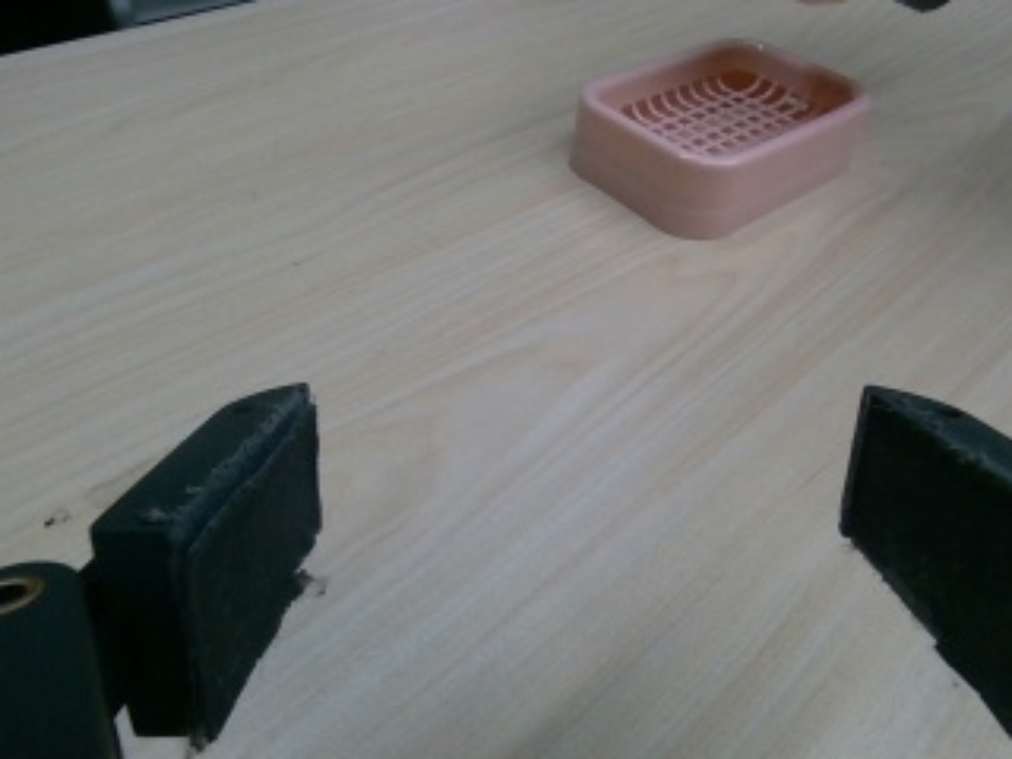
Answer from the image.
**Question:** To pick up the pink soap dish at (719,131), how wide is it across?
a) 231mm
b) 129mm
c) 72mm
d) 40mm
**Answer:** b)

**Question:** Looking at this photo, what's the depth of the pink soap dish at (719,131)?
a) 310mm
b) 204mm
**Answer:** a)

